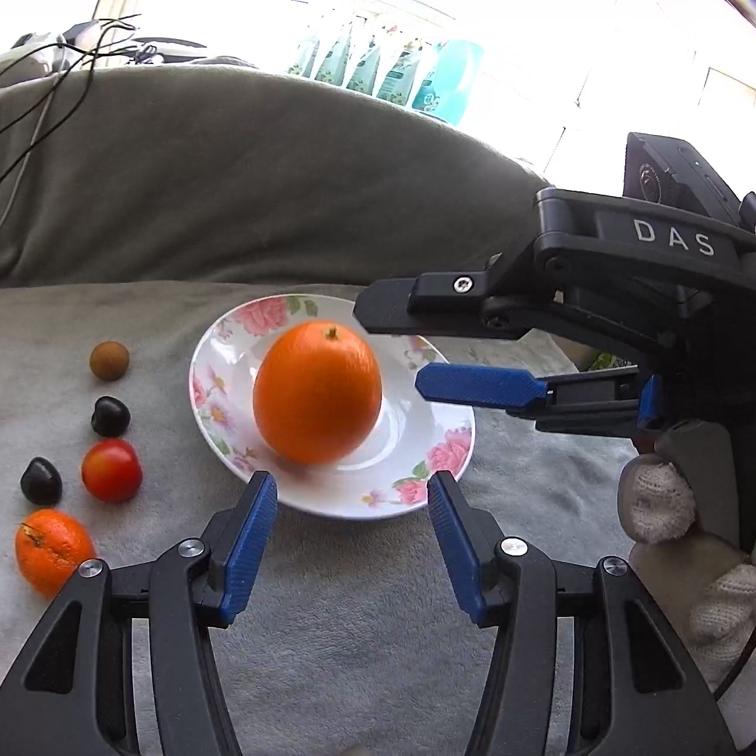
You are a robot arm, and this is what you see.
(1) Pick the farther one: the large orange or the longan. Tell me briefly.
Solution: Looks like the longan.
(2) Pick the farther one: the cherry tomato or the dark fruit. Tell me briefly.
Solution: Looks like the dark fruit.
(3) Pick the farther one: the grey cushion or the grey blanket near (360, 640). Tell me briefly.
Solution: Looks like the grey cushion.
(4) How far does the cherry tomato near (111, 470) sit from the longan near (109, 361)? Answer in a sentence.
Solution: It's about 0.082 metres.
